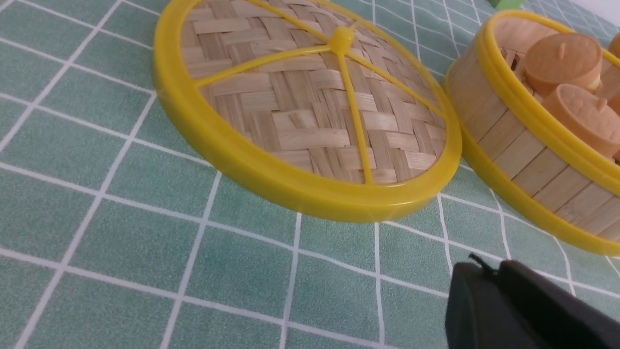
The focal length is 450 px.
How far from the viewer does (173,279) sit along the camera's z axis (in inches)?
7.60

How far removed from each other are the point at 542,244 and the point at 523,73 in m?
0.18

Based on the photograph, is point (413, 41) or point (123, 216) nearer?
point (123, 216)

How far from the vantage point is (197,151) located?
243mm

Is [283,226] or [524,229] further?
[524,229]

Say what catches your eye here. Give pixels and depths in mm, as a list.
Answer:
- steamer basket (520, 155): 310 mm
- checked cloth (113, 236): 195 mm
- lid (309, 109): 261 mm

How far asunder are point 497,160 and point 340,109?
129mm

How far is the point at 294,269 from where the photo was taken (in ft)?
0.72

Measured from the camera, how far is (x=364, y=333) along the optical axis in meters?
0.21

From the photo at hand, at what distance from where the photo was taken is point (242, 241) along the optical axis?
0.717 feet

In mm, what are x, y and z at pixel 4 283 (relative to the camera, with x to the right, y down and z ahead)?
(-112, 40, 167)

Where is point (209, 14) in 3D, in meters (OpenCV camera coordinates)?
(-0.064, -0.102, 0.293)

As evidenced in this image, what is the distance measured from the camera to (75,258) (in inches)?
7.20

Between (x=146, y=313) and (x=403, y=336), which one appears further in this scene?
(x=403, y=336)

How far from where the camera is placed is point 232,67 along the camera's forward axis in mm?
264

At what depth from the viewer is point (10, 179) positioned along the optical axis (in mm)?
194

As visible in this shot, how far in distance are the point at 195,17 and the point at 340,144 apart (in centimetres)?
12.4

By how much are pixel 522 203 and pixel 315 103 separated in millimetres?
169
